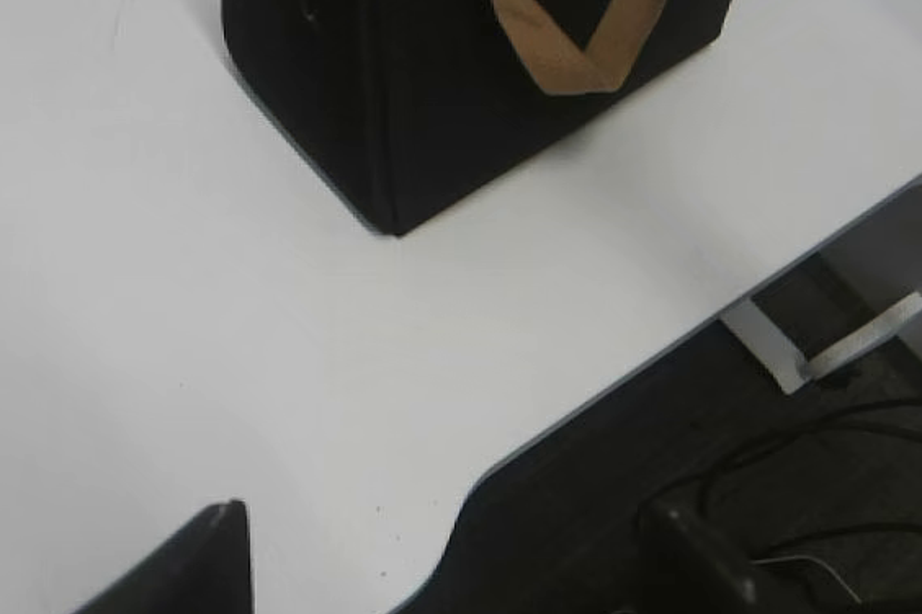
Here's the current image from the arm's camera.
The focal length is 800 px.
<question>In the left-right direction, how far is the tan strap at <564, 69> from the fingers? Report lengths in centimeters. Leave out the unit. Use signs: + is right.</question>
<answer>5.5</answer>
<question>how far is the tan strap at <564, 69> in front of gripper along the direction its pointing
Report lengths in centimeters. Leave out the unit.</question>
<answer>28.2</answer>
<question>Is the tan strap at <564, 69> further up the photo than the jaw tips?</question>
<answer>yes</answer>
